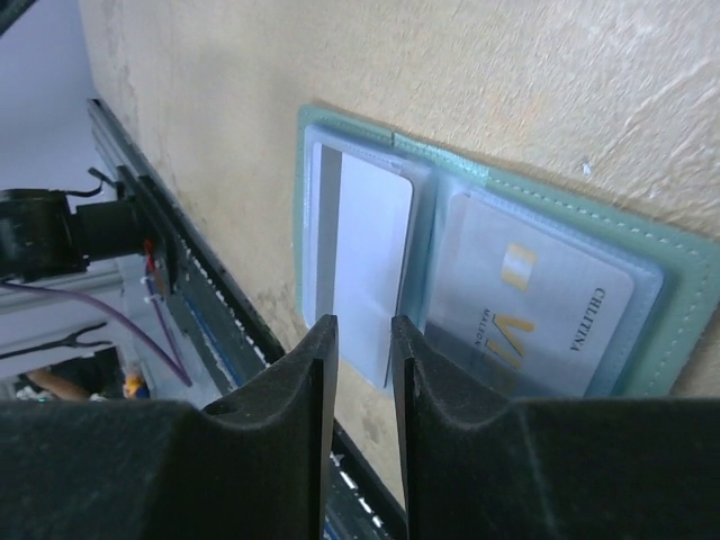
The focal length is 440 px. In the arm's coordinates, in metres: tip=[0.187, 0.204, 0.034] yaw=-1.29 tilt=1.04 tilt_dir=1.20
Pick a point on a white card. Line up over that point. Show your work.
White card: at (367, 263)
Going straight down, the gripper lands at: (416, 305)
Gap right in the picture ≈ -0.014 m
Gap up in the picture ≈ 0.014 m
Picture right, in the arm's axes = (cos(yaw), sin(yaw)) = (cos(-1.29), sin(-1.29)) = (0.277, -0.961)
Picture up, in the arm's axes = (-sin(yaw), cos(yaw)) = (0.961, 0.277)
Move = gap right · picture right + gap up · picture up = -0.014 · (0.277, -0.961) + 0.014 · (0.961, 0.277) = (0.010, 0.017) m
Goal = tip + move = (0.187, 0.204) + (0.010, 0.017) = (0.197, 0.221) m
Distance to move = √(0.010² + 0.017²) = 0.01972 m
Lined up before moving (within 0.02 m)? 0.01972 < 0.02, so yes
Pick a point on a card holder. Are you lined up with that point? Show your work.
Card holder: at (686, 304)
Going straight down, the gripper lands at: (416, 305)
Gap right in the picture ≈ 0.083 m
Gap up in the picture ≈ 0.028 m
Picture right, in the arm's axes = (cos(yaw), sin(yaw)) = (cos(-1.29), sin(-1.29)) = (0.277, -0.961)
Picture up, in the arm's axes = (-sin(yaw), cos(yaw)) = (0.961, 0.277)
Move = gap right · picture right + gap up · picture up = 0.083 · (0.277, -0.961) + 0.028 · (0.961, 0.277) = (0.050, -0.072) m
Goal = tip + move = (0.187, 0.204) + (0.050, -0.072) = (0.237, 0.132) m
Distance to move = √(0.050² + (-0.072)²) = 0.088 m
Lined up (within 0.02 m)? 0.088 ≥ 0.02, so no
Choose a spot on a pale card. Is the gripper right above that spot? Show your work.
Pale card: at (528, 304)
Going straight down, the gripper lands at: (416, 305)
Gap right in the picture ≈ 0.049 m
Gap up in the picture ≈ 0.018 m
Picture right, in the arm's axes = (cos(yaw), sin(yaw)) = (cos(-1.29), sin(-1.29)) = (0.277, -0.961)
Picture up, in the arm's axes = (-sin(yaw), cos(yaw)) = (0.961, 0.277)
Move = gap right · picture right + gap up · picture up = 0.049 · (0.277, -0.961) + 0.018 · (0.961, 0.277) = (0.031, -0.042) m
Goal = tip + move = (0.187, 0.204) + (0.031, -0.042) = (0.218, 0.162) m
Distance to move = √(0.031² + (-0.042)²) = 0.052 m
Lined up (within 0.02 m)? 0.052 ≥ 0.02, so no
